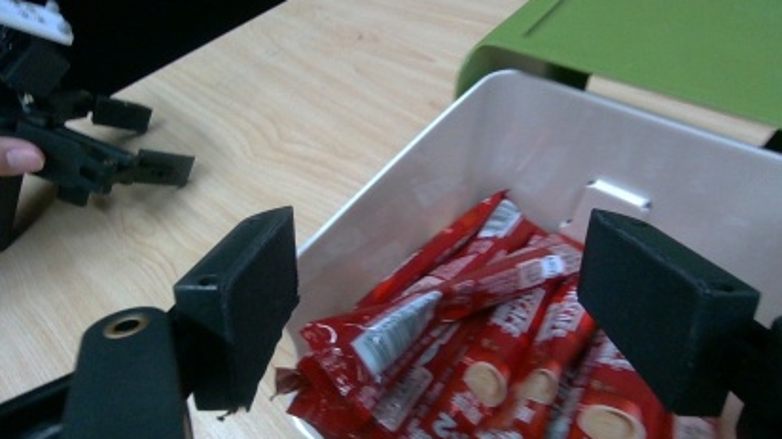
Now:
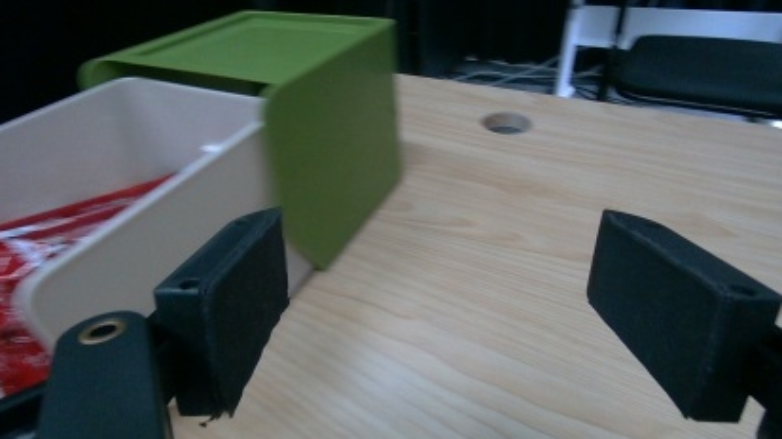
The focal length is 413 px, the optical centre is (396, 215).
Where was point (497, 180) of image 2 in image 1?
out of view
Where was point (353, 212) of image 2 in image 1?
hidden
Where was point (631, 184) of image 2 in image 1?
out of view
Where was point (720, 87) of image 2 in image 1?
out of view
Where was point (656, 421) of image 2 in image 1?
out of view
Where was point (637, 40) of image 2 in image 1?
out of view
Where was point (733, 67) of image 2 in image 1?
out of view
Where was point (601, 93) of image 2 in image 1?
out of view
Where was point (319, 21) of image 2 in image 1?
out of view
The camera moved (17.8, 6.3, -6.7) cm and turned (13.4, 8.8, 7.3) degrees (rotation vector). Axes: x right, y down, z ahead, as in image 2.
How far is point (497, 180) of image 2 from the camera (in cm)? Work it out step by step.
Match in image 1: out of view, so can't triangulate
Depth ≈ 34.5 cm
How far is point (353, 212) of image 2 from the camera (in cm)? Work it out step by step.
Match in image 1: hidden, so can't triangulate
Depth ≈ 28.6 cm
